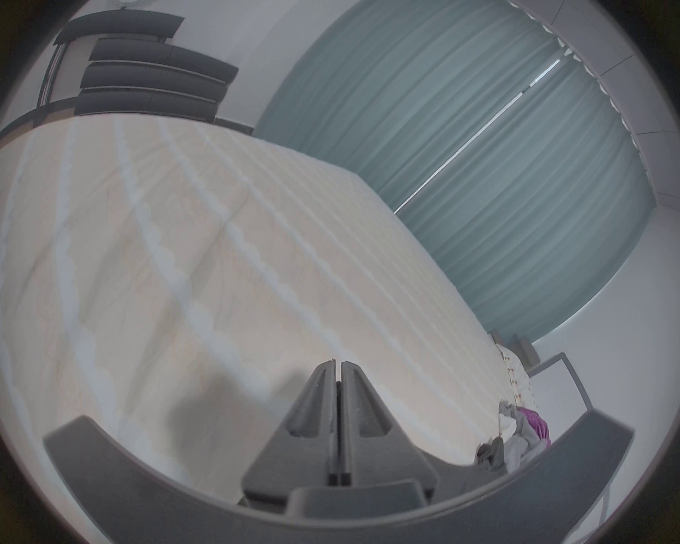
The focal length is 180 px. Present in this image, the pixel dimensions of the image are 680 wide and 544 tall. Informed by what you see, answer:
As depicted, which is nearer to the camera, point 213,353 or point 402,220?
point 213,353

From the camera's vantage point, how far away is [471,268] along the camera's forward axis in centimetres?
119.7

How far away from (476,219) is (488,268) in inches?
15.11

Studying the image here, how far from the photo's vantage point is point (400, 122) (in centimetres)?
106.4

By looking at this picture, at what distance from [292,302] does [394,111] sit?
1558 mm

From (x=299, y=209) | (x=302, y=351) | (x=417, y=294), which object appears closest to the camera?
(x=302, y=351)

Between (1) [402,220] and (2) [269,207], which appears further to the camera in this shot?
(1) [402,220]

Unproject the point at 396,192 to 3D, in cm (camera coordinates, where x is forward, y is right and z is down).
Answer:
(125.4, 42.1, -58.9)

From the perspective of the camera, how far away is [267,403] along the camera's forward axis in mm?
101

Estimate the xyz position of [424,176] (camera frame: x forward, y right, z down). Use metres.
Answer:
(1.138, 0.599, -0.673)

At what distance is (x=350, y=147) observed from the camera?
1.28m

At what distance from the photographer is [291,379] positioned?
4.84 inches

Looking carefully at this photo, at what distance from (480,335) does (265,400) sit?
1.00 metres

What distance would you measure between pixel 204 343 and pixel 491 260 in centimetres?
158.7

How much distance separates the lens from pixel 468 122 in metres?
0.87

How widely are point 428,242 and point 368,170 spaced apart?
2.310 feet

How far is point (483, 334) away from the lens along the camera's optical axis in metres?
0.84

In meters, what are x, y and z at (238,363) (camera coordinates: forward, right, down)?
(0.106, -0.067, 0.061)

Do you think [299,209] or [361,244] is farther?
[361,244]

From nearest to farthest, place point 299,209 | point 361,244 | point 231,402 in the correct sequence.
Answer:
point 231,402 → point 299,209 → point 361,244

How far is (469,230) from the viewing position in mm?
1122

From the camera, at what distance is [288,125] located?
140.3 centimetres

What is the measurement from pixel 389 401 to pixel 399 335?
10.6cm
